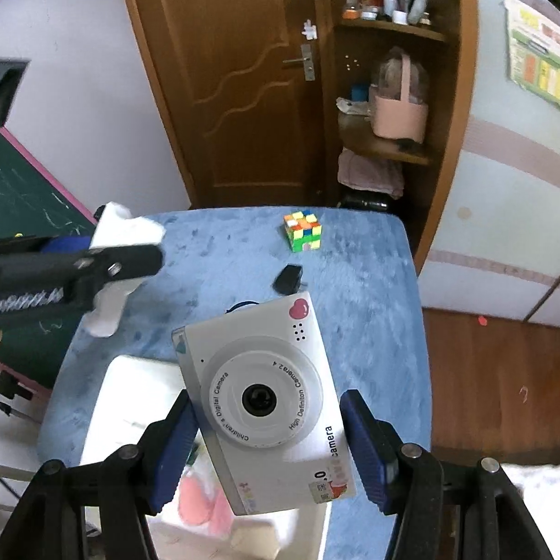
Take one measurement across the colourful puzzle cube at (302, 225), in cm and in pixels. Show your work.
Real size ≈ 7.4 cm
Endpoints: (301, 211), (305, 250)
Size in pixels = sqrt((305 - 301)^2 + (250 - 211)^2) = 39 px
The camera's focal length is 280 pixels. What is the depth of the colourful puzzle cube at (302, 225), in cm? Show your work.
Depth = focal length * real size / size in pixels = 280 * 7.4 / 39 = 53.1 cm
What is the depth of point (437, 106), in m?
0.521
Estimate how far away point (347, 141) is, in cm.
72.4
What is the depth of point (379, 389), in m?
0.370
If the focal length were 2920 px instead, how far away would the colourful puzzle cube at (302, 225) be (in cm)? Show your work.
Depth = focal length * real size / size in pixels = 2920 * 7.4 / 39 = 554.1 cm
